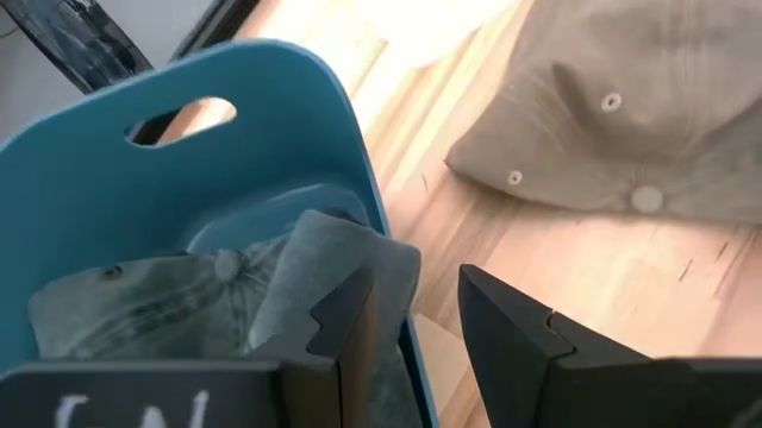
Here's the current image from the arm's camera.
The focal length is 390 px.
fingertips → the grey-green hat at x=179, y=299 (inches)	6
